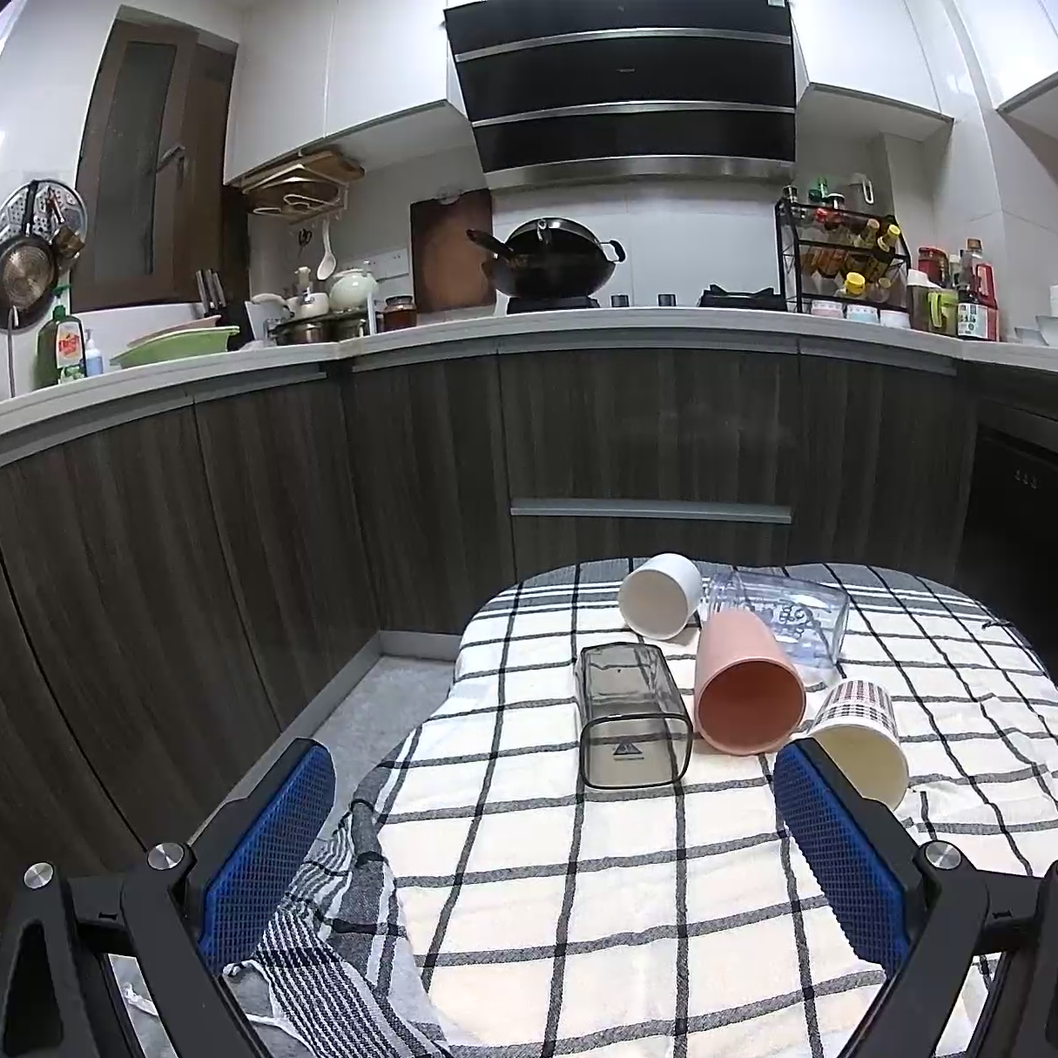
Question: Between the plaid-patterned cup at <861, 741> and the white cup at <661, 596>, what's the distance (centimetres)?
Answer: 25.0 centimetres.

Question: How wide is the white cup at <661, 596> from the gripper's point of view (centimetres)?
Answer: 8.2 centimetres.

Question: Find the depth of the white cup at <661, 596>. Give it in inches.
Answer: 18.7 inches.

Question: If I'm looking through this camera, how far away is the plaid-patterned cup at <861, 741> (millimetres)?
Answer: 247 millimetres.

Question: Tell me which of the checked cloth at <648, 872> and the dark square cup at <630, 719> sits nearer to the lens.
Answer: The checked cloth.

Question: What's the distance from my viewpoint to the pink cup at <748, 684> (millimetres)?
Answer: 350 millimetres.

